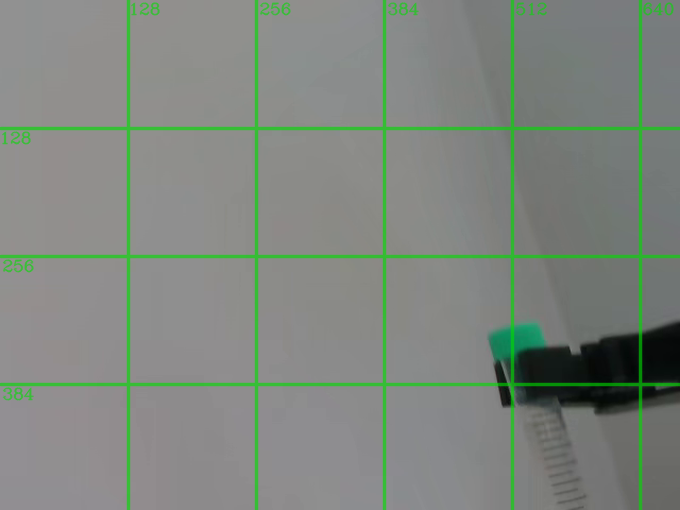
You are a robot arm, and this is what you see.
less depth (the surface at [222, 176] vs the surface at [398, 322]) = the surface at [222, 176]
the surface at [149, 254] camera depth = 475 millimetres
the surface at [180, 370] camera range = 464 millimetres
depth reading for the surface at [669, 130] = 862 millimetres
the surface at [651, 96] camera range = 876 millimetres
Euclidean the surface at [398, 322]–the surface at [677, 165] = 465 millimetres
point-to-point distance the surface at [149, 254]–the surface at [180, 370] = 87 millimetres
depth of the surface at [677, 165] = 857 millimetres
